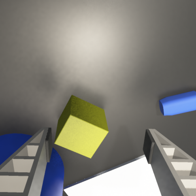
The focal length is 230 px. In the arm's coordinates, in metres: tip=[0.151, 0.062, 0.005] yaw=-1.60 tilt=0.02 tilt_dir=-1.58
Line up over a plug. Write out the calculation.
Plug: pixel (188, 101)
Spot straight below the gripper: (96, 127)
Offset right in the picture ~ 0.075 m
Offset up in the picture ~ 0.009 m
Picture right, in the arm's axes = (cos(yaw), sin(yaw)) = (cos(-1.60), sin(-1.60)) = (-0.029, -1.000)
Picture up, in the arm's axes = (-sin(yaw), cos(yaw)) = (1.000, -0.029)
Move = offset right * picture right + offset up * picture up = 0.075 * (-0.029, -1.000) + 0.009 * (1.000, -0.029) = (0.007, -0.075) m
New position = tip + move = (0.151, 0.062) + (0.007, -0.075) = (0.158, -0.013) m
Length of the move = sqrt(0.007**2 + (-0.075)**2) = 0.075 m
Lined up before the move (within 0.02 m)? 0.075 >= 0.02, so no
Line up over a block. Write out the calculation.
Block: pixel (81, 127)
Spot straight below the gripper: (96, 127)
Offset right in the picture ~ -0.011 m
Offset up in the picture ~ 0.000 m
Picture right, in the arm's axes = (cos(yaw), sin(yaw)) = (cos(-1.60), sin(-1.60)) = (-0.029, -1.000)
Picture up, in the arm's axes = (-sin(yaw), cos(yaw)) = (1.000, -0.029)
Move = offset right * picture right + offset up * picture up = -0.011 * (-0.029, -1.000) + 0.000 * (1.000, -0.029) = (0.000, 0.011) m
New position = tip + move = (0.151, 0.062) + (0.000, 0.011) = (0.151, 0.073) m
Length of the move = sqrt(0.000**2 + 0.011**2) = 0.011 m
Lined up before the move (within 0.02 m)? 0.011 < 0.02, so yes
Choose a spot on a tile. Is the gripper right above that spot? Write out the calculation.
Tile: pixel (119, 190)
Spot straight below the gripper: (96, 127)
Offset right in the picture ~ 0.030 m
Offset up in the picture ~ -0.098 m
Picture right, in the arm's axes = (cos(yaw), sin(yaw)) = (cos(-1.60), sin(-1.60)) = (-0.029, -1.000)
Picture up, in the arm's axes = (-sin(yaw), cos(yaw)) = (1.000, -0.029)
Move = offset right * picture right + offset up * picture up = 0.030 * (-0.029, -1.000) + (-0.098) * (1.000, -0.029) = (-0.099, -0.027) m
New position = tip + move = (0.151, 0.062) + (-0.099, -0.027) = (0.052, 0.035) m
Length of the move = sqrt((-0.099)**2 + (-0.027)**2) = 0.103 m
Lined up (within 0.02 m)? 0.103 >= 0.02, so no
